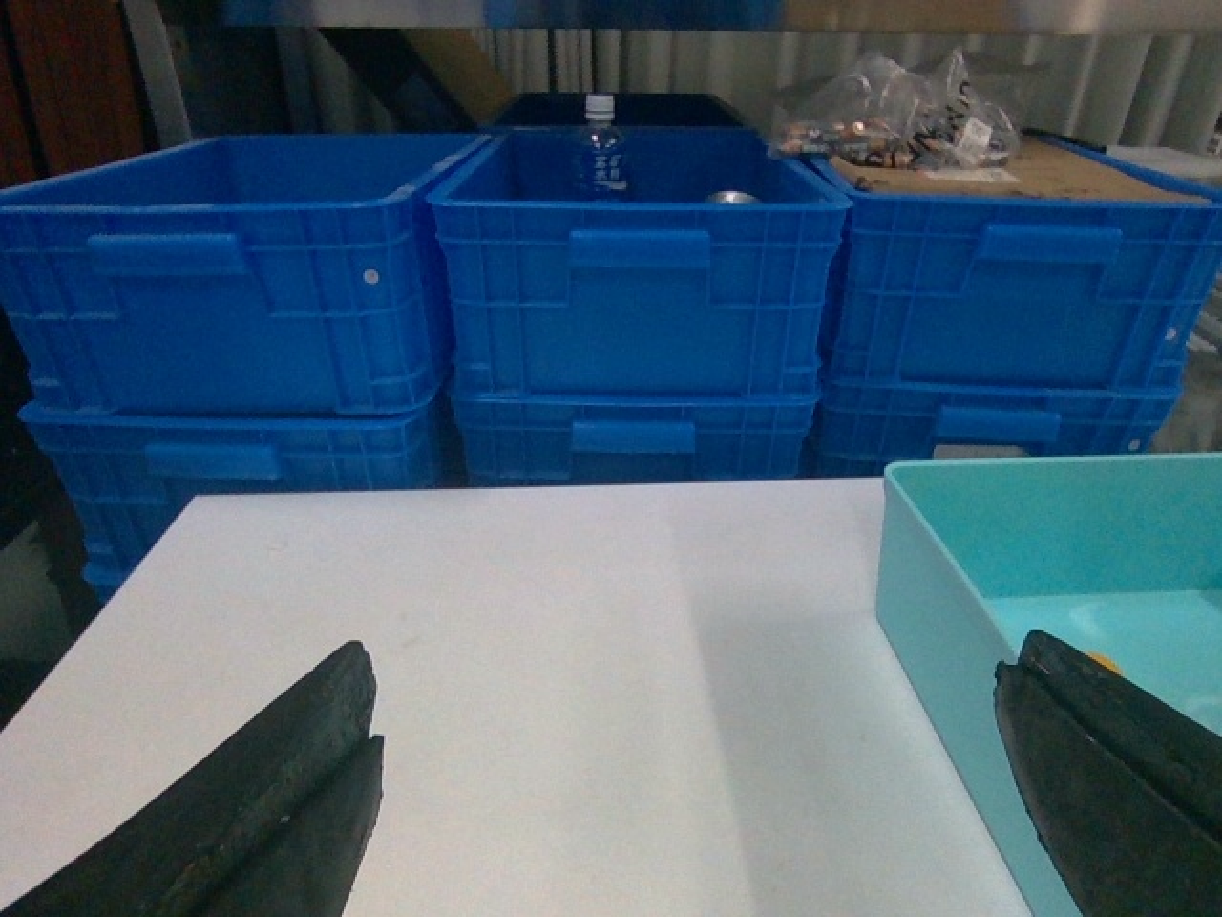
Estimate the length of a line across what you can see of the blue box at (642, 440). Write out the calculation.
Real size: about 29.1 cm
Edge pixels: (464, 440), (802, 440)
Apparent size = 802 - 464 = 338 px
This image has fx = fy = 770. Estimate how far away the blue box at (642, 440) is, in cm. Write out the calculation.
Distance = focal length * real size / apparent size = 770 * 29.1 / 338 = 66.3 cm
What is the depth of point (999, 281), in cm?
62.9
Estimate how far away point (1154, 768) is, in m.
0.08
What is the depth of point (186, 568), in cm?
52.4
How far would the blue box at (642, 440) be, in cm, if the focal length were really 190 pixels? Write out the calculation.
Distance = focal length * real size / apparent size = 190 * 29.1 / 338 = 16.4 cm
